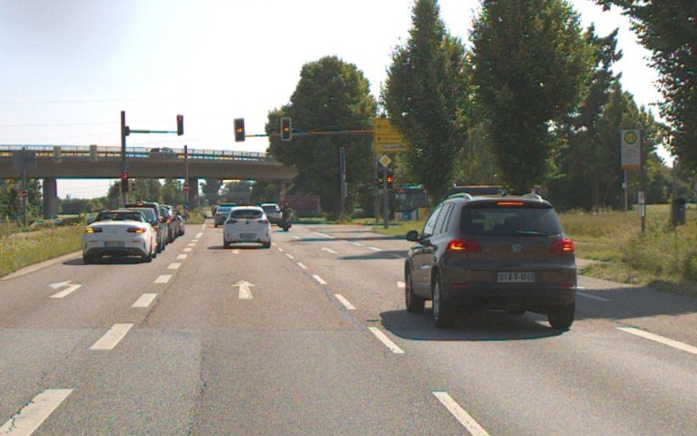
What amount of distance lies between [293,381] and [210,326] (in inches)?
213

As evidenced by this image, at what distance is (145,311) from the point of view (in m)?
18.9

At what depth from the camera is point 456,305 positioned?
15714 mm

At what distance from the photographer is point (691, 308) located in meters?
20.8

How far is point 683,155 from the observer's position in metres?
28.0

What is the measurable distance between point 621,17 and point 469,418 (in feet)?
66.8

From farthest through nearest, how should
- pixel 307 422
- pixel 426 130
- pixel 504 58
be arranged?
pixel 426 130 → pixel 504 58 → pixel 307 422

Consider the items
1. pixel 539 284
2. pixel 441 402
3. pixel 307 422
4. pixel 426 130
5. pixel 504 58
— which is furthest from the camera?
pixel 426 130

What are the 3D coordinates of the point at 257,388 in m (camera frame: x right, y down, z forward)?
(-0.78, 1.39, 10.95)

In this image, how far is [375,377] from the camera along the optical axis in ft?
38.4

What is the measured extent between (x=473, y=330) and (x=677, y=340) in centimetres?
252

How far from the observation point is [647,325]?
17.6 meters

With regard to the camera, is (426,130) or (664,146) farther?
(426,130)

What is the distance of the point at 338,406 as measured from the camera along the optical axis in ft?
32.7

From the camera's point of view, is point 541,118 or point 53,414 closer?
point 53,414

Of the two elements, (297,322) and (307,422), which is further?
(297,322)

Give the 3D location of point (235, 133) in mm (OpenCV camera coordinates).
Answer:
(-7004, -4966, 78725)

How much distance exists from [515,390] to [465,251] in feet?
15.4

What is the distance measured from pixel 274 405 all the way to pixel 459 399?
1535 millimetres

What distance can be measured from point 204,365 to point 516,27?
3497 cm

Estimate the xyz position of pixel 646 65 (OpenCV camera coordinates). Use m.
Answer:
(6.54, -3.19, 28.65)

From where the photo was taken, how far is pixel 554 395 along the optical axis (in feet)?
35.8

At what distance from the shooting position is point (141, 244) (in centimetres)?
3408
